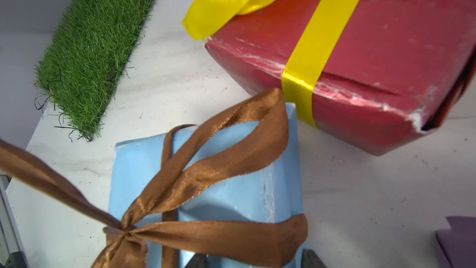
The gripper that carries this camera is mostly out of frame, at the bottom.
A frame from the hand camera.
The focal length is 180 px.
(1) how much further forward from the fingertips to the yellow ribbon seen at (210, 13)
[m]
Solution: 0.070
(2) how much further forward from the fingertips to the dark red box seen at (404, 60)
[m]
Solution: 0.025
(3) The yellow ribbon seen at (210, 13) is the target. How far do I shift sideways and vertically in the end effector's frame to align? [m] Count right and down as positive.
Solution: (-0.027, -0.111)
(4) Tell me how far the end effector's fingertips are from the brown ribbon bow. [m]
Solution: 0.018
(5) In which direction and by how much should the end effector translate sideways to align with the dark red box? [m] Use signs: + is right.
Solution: 0.064
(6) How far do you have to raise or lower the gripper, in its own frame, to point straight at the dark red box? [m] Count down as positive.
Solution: -0.088
